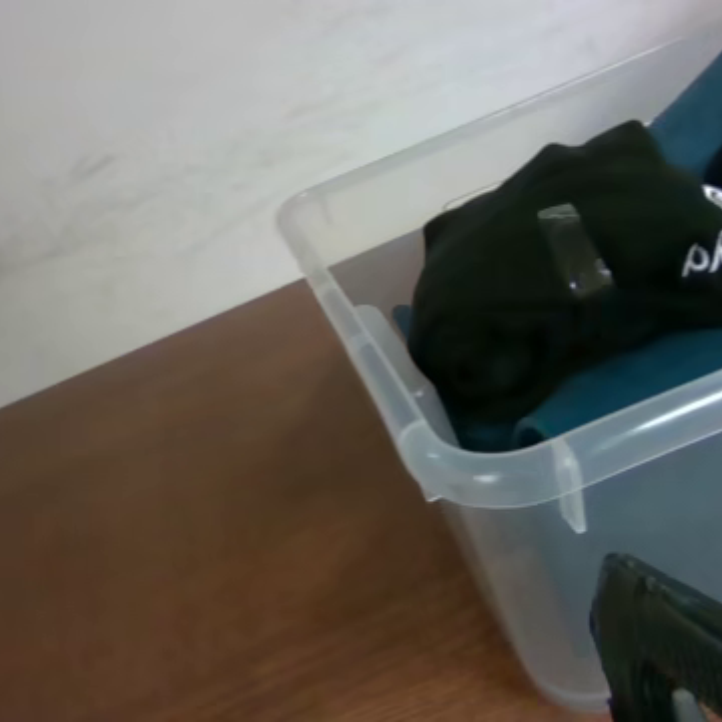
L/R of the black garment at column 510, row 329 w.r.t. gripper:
Right
